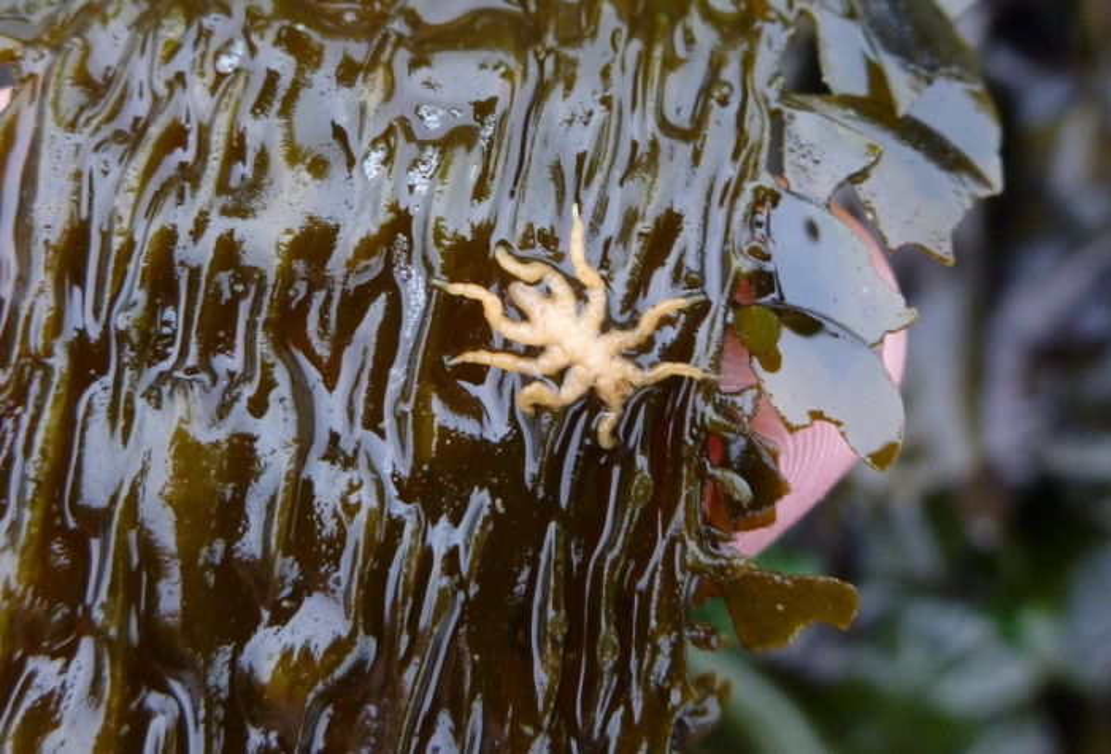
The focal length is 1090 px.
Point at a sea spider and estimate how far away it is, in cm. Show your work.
Pixel: (570, 335)
Endpoints: (434, 281), (710, 377)
Apparent size = sqrt((710 - 434)**2 + (377 - 281)**2) = 292 px
True size ~ 1.6 cm
Distance = focal length * true size / apparent size = 1090 * 1.6 / 292 = 6.0 cm
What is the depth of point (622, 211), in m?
0.06
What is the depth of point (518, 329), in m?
0.06
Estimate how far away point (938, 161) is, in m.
0.07
